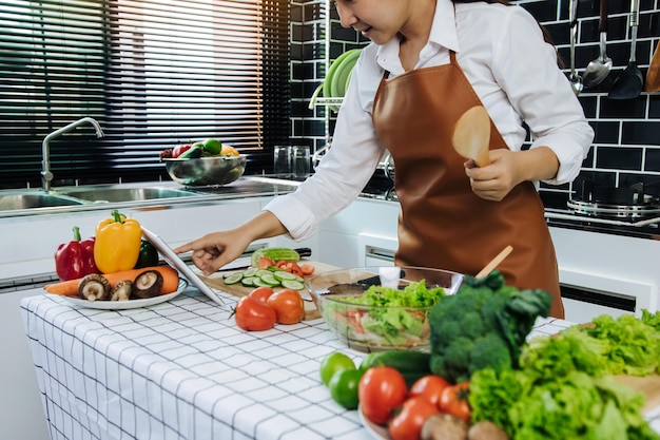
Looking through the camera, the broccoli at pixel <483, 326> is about 1.33 m away.
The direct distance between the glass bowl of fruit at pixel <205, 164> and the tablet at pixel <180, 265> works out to 1.25 m.
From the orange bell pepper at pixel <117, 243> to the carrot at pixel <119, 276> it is 0.07 m.
